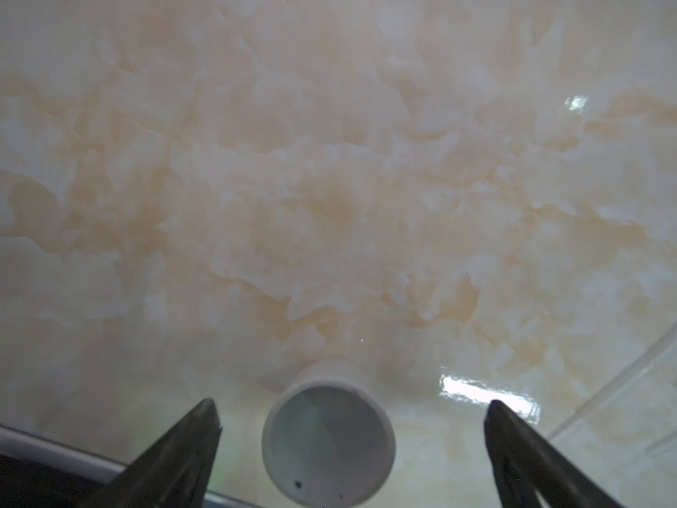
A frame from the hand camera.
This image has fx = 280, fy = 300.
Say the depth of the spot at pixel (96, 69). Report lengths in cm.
13 centimetres.
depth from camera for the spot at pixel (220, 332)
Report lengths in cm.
14 centimetres.
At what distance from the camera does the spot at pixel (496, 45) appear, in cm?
12 centimetres.
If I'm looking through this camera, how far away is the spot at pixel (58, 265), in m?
0.14 metres.
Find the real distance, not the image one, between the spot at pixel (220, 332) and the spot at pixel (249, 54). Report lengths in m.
0.12 metres.
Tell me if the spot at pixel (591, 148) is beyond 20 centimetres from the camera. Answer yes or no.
No.
